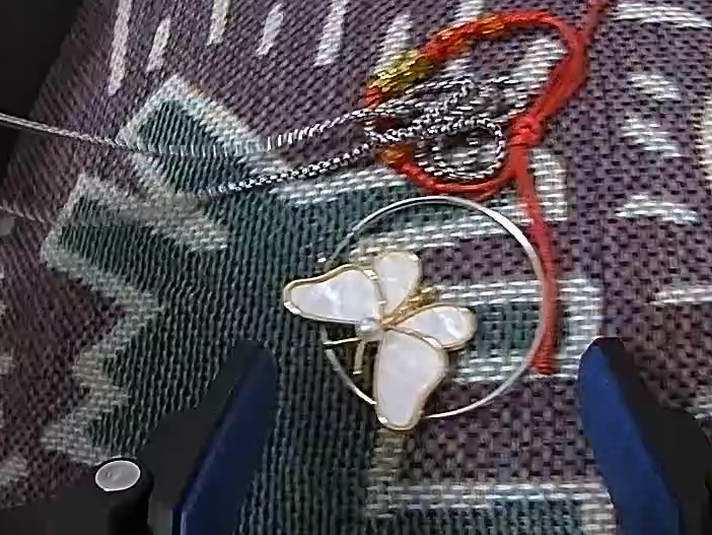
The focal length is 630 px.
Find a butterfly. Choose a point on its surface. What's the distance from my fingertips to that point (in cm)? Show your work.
Where the fingertips would meet: at (427, 366), depth ≈ 12.9 cm
Butterfly: at (381, 299), depth ≈ 13.4 cm
Ahead = object depth − fingertip depth = 13.4 − 12.9 = 0.5 cm
Right of the fingertips ≈ -1.0 cm
Down from the fingertips ≈ -1.4 cm
Distance = √(ahead² + right² + down²) = √(0.5² + (-1.0)² + (-1.4)²) = 1.8 cm
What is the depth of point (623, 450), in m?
0.086
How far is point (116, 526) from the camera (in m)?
0.064
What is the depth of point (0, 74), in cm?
17.9
